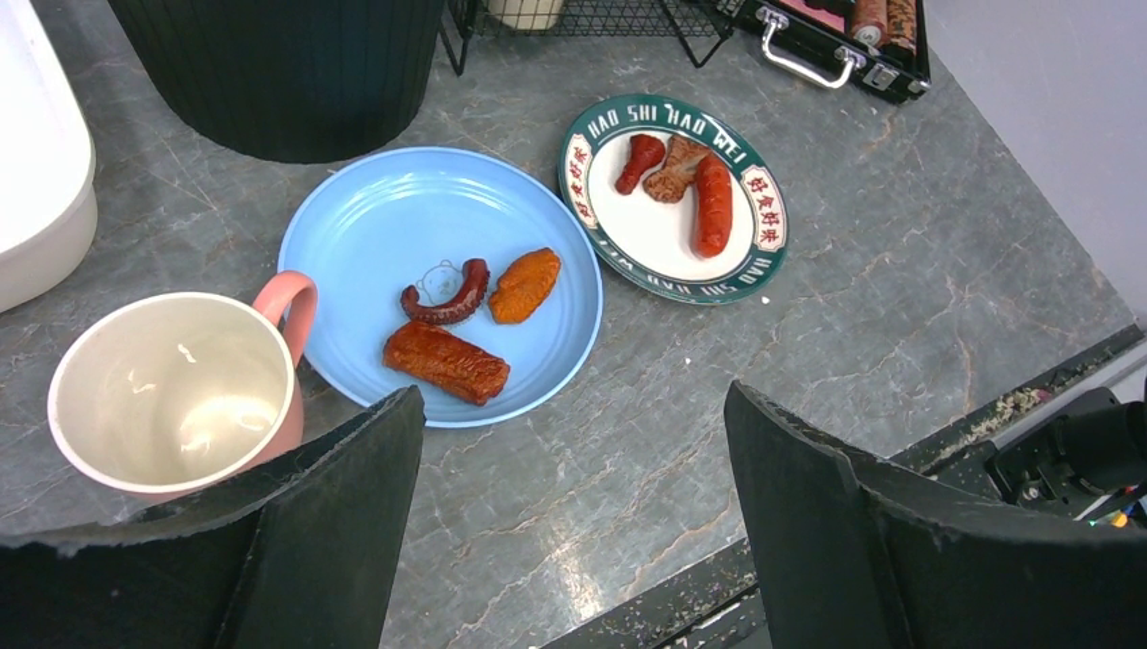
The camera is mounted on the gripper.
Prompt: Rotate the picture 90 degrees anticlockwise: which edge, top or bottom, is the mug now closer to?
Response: Bottom

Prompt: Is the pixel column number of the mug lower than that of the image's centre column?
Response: Yes

